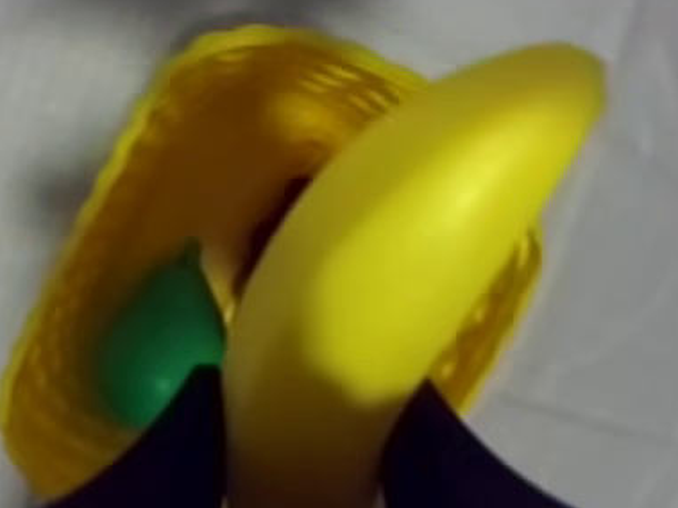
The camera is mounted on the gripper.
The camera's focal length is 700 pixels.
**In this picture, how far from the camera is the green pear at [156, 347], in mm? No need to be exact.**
284 mm.

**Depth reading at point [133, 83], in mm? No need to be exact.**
315 mm.

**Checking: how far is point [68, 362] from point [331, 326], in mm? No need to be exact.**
234 mm.

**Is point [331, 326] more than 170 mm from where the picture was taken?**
No.

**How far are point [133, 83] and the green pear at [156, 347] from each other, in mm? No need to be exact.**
126 mm.

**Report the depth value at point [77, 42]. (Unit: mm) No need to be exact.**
303 mm.

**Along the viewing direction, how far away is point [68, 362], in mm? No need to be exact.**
289 mm.

